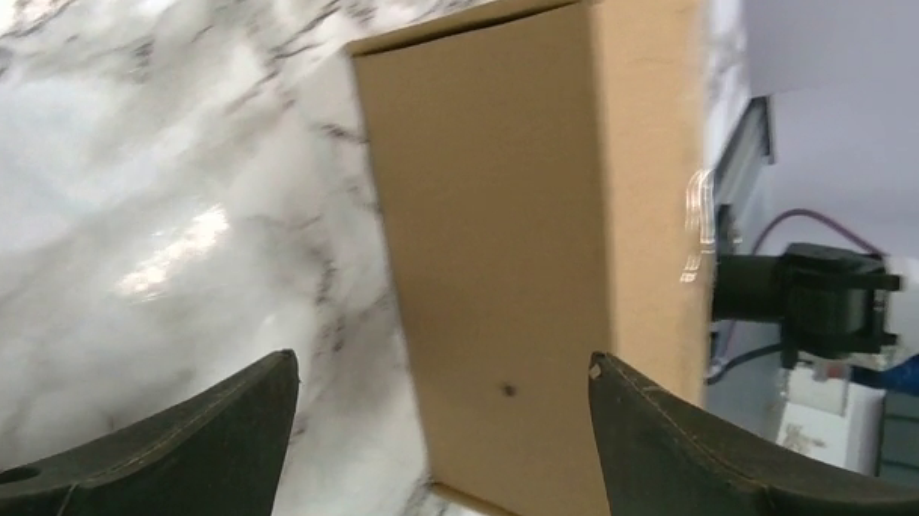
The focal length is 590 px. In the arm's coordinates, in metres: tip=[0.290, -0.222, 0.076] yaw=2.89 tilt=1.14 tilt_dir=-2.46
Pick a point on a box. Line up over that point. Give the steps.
Box: pixel (533, 121)
Going straight down, the gripper lands at: (285, 342)
Error right in the image ~ 0.029 m
Error up in the image ~ 0.064 m
Image right, in the arm's axes = (cos(yaw), sin(yaw)) = (cos(2.89), sin(2.89)) = (-0.969, 0.249)
Image up, in the arm's axes = (-sin(yaw), cos(yaw)) = (-0.249, -0.969)
Move = error right * image right + error up * image up = 0.029 * (-0.969, 0.249) + 0.064 * (-0.249, -0.969) = (-0.044, -0.055) m
Goal = tip + move = (0.290, -0.222) + (-0.044, -0.055) = (0.246, -0.277) m
Distance to move = sqrt((-0.044)**2 + (-0.055)**2) = 0.070 m
Lined up before moving (within 0.02 m)? 0.070 >= 0.02, so no
